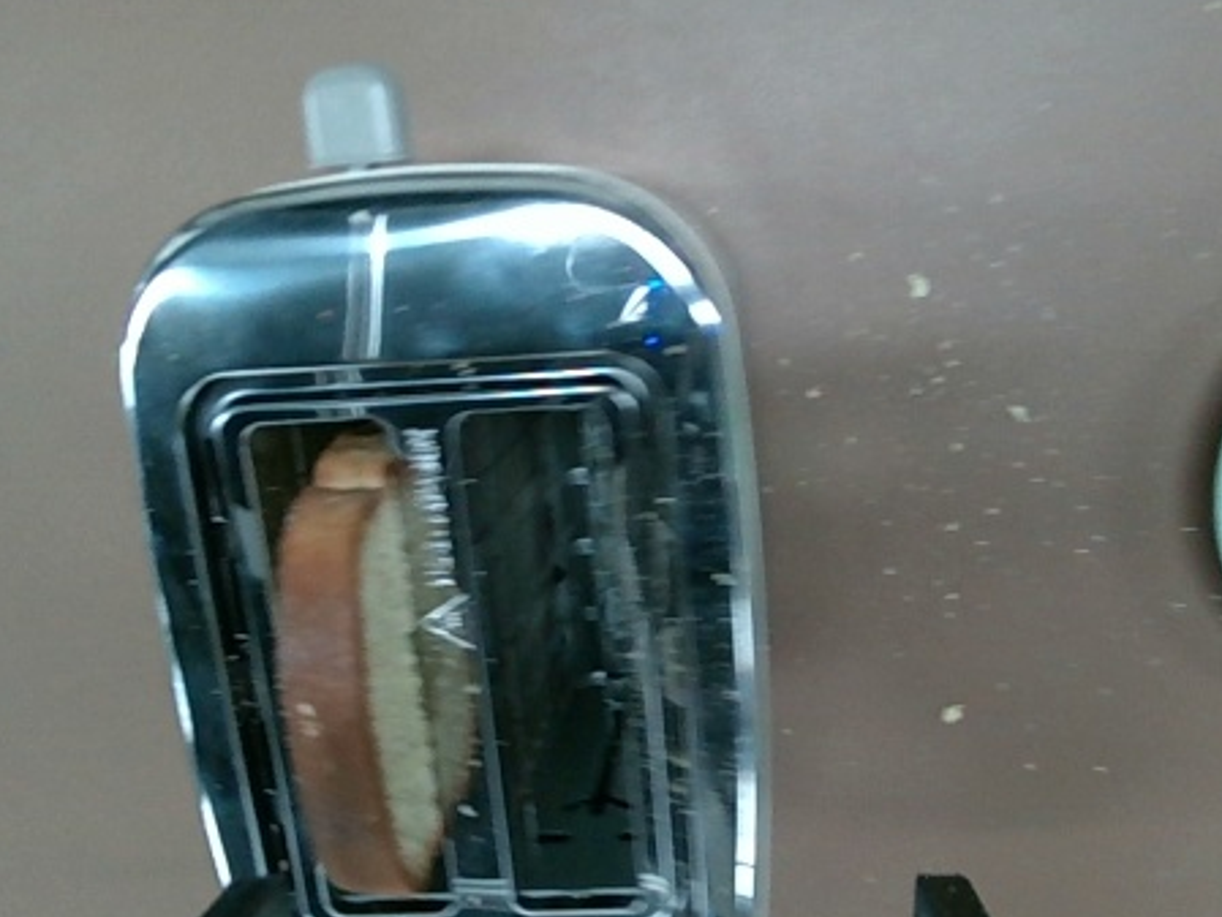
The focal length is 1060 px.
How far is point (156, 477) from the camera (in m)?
0.256
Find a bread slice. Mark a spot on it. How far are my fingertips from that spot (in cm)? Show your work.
Where the fingertips would meet: at (606, 897), depth ≈ 16.4 cm
Bread slice: at (376, 717), depth ≈ 23.7 cm
Forward = object depth − fingertip depth = 23.7 − 16.4 = 7.3 cm
Right of the fingertips ≈ -5.6 cm
Down from the fingertips ≈ -1.3 cm
Distance = √(forward² + right² + down²) = √(7.3² + (-5.6)² + (-1.3)²) = 9.3 cm
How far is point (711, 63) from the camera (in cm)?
39.3
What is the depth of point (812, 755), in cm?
46.7
